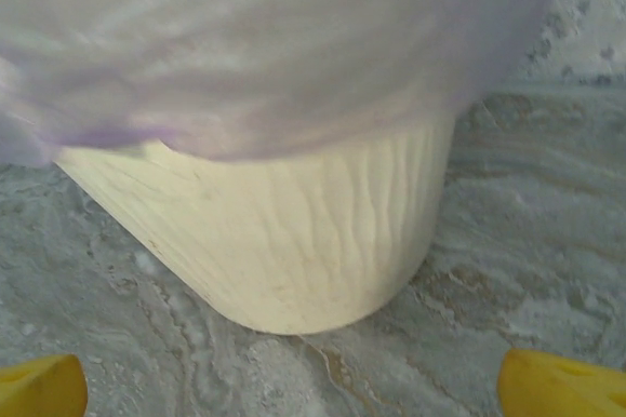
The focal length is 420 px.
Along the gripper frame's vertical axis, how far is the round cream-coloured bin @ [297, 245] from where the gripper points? down by 0.020 m
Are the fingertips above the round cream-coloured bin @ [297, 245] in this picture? no
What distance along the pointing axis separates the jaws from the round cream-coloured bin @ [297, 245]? approx. 0.093 m
